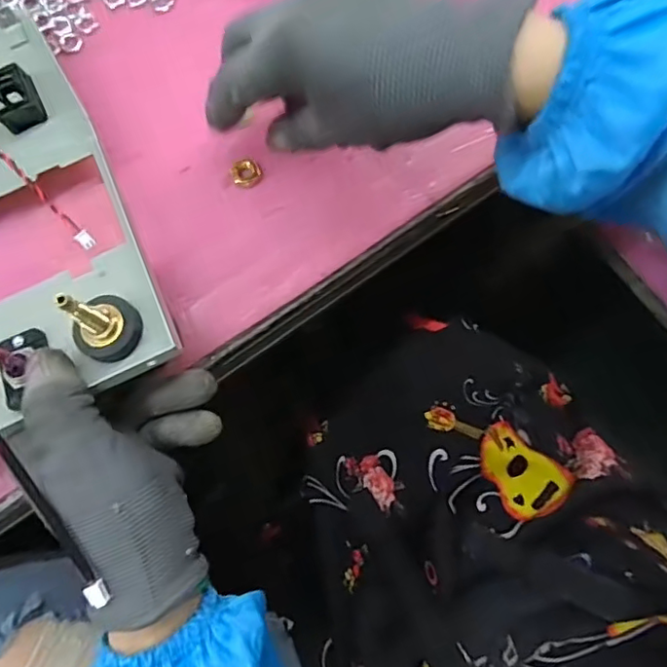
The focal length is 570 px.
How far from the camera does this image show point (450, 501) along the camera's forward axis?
0.445 m

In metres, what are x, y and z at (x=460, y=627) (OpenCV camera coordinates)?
(0.081, 0.190, 0.391)

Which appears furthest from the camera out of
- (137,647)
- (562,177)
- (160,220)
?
(160,220)

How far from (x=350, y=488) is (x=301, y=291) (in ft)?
0.829

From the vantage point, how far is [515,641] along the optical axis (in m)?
0.376

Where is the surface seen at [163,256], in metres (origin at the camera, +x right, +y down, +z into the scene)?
(-0.096, -0.044, 0.315)

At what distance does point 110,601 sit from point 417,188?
26.7 centimetres

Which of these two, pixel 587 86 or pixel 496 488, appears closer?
pixel 587 86

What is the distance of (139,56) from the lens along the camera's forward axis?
1.141 feet

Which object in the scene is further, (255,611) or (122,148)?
(122,148)

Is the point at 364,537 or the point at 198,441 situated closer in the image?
the point at 198,441

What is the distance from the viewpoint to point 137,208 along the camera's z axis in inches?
12.67

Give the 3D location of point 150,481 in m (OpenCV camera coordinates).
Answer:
(-0.084, 0.067, 0.261)

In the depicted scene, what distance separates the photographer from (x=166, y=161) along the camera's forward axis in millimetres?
333

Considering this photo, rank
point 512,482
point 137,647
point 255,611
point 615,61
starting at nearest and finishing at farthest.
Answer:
point 615,61 < point 137,647 < point 255,611 < point 512,482

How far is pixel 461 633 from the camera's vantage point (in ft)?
1.274

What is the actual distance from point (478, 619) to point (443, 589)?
3.0 cm

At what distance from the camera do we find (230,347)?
32.5cm

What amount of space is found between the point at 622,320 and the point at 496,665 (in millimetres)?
762

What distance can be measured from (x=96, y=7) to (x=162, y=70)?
6.3 centimetres

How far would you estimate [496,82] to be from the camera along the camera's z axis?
8.51 inches

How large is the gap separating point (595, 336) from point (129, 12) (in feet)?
3.007

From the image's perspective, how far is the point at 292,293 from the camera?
0.330 meters
